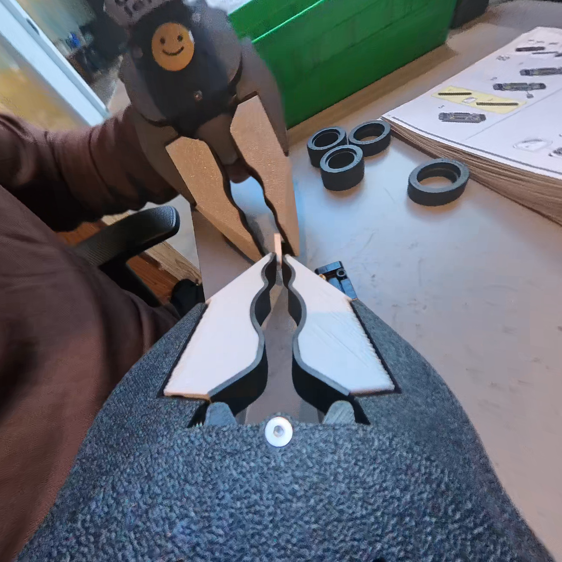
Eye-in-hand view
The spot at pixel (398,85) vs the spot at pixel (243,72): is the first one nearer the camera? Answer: No
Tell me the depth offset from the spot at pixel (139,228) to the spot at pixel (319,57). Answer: -9.8 centimetres
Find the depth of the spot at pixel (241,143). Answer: 14.9 centimetres
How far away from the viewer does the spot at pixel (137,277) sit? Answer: 46.9 centimetres
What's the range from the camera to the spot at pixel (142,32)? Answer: 13.8 centimetres
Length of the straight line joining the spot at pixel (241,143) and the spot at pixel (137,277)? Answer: 42.0 centimetres
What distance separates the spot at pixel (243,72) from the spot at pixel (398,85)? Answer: 26.1 centimetres
